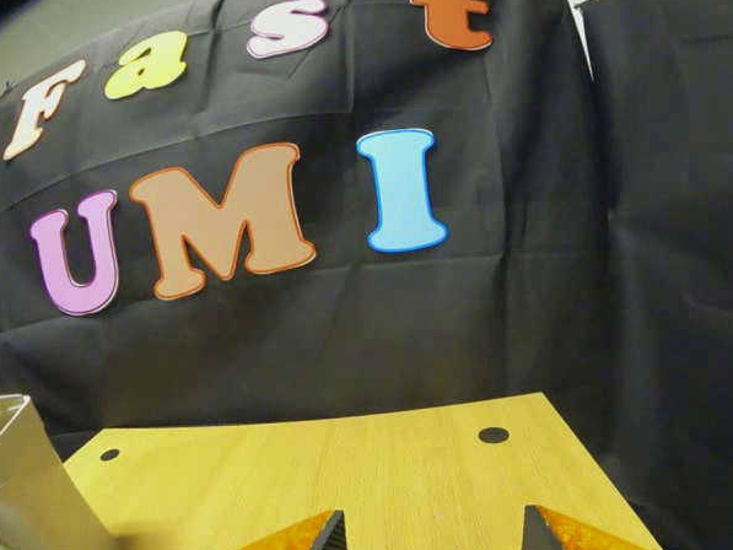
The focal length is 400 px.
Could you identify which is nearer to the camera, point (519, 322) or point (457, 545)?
point (457, 545)

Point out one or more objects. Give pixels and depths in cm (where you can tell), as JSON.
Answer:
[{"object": "white garbage bin", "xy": [10, 505]}, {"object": "wooden table", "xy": [410, 474], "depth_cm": 56.1}]

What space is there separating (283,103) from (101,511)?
0.98 m

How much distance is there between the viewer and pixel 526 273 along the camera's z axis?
87.7 cm

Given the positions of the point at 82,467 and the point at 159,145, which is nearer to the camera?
the point at 82,467

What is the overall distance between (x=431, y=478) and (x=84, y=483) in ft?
2.32

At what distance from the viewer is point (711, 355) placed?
1.996 feet

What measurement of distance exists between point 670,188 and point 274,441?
1.05 metres

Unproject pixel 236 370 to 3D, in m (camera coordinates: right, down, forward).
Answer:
(-0.291, 0.221, 0.839)

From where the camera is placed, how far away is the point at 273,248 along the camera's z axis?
836mm

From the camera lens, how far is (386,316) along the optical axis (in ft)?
2.80

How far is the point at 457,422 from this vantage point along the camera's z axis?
72.7 cm

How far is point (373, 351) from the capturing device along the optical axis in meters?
0.85

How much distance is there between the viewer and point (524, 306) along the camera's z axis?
881 millimetres

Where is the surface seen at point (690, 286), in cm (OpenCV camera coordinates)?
(68.6, -2.5, 67.5)

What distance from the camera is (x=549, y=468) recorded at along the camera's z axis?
1.715 ft

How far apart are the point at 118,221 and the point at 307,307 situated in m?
0.52
